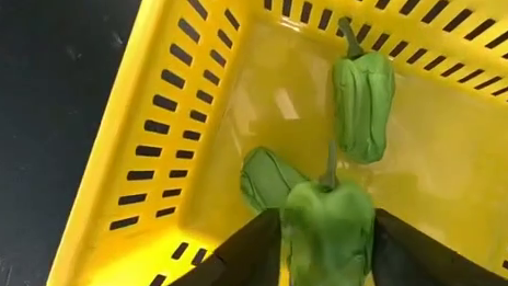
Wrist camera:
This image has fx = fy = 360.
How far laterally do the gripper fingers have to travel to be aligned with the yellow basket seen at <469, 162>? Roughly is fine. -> right by 6 centimeters
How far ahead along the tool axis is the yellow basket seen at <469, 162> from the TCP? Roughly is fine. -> about 3 centimeters
